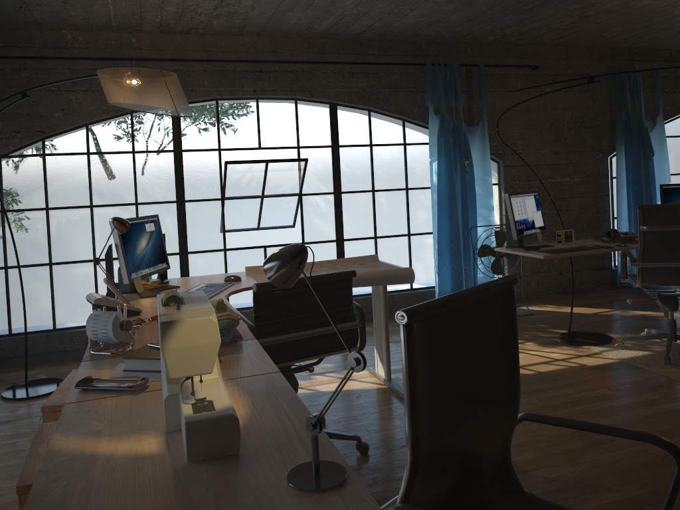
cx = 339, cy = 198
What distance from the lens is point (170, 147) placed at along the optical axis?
19242 mm

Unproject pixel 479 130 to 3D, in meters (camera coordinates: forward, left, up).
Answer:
(5.44, -1.29, 0.63)

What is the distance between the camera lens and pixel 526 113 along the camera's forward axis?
5.77m

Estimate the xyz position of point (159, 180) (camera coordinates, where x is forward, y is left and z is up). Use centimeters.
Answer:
(1928, 595, 56)

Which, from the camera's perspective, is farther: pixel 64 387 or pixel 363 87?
pixel 363 87

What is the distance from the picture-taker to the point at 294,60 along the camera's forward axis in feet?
16.5

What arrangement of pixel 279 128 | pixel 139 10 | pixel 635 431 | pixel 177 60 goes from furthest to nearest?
pixel 279 128, pixel 177 60, pixel 139 10, pixel 635 431

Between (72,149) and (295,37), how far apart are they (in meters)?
17.4

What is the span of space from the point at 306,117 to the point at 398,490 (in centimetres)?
1688

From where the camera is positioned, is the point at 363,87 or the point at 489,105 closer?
the point at 363,87

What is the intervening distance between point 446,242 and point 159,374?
13.1ft

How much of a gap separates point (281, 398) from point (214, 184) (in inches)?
703

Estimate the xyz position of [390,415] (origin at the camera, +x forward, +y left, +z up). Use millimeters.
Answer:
(3120, -267, -1157)

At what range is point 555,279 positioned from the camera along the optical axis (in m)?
5.89

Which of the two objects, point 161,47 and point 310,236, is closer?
point 161,47

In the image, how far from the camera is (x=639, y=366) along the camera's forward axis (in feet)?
12.1

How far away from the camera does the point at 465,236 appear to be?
208 inches

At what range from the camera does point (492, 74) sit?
5.64 metres

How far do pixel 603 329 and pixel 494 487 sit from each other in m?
3.69

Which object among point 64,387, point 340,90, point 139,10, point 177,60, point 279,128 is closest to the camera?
point 64,387

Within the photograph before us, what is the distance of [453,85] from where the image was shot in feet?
17.6

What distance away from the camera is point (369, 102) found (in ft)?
17.2

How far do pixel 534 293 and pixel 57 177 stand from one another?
18.2 m
